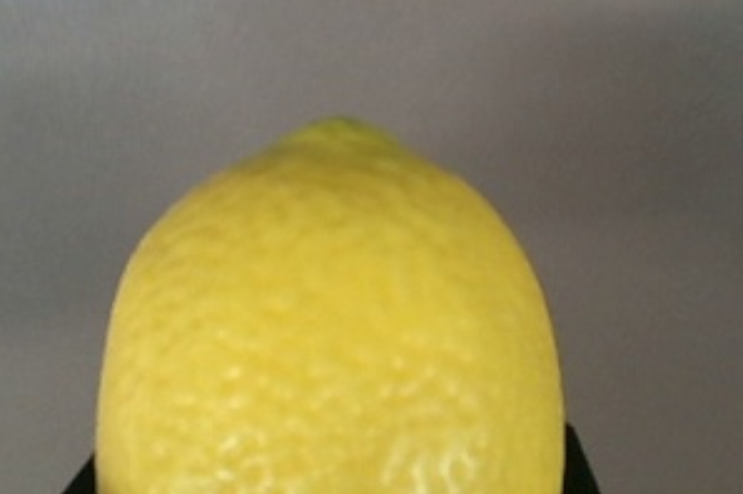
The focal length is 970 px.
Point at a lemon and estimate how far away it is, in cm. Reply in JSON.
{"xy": [330, 442], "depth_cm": 10.1}
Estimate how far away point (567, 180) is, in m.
0.316
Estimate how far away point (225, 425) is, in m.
0.103
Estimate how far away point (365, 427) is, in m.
0.102
